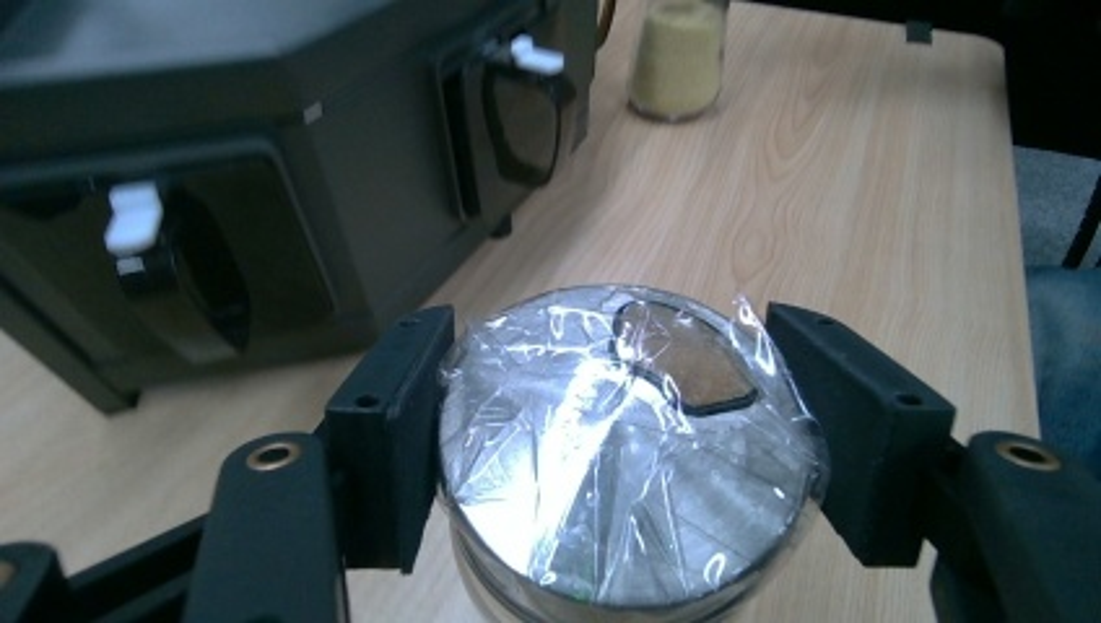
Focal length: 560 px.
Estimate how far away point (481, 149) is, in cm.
28.6
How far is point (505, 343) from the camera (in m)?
0.091
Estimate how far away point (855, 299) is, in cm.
33.5
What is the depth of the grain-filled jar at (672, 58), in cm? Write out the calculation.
Physical size ≈ 7.0 cm
Edges: (634, 55), (722, 63)
Size in the image = √((722 - 634)² + (63 - 55)²) = 88 px
Distance = focal length × physical size / size in the image = 560 × 7.0 / 88 = 44.5 cm
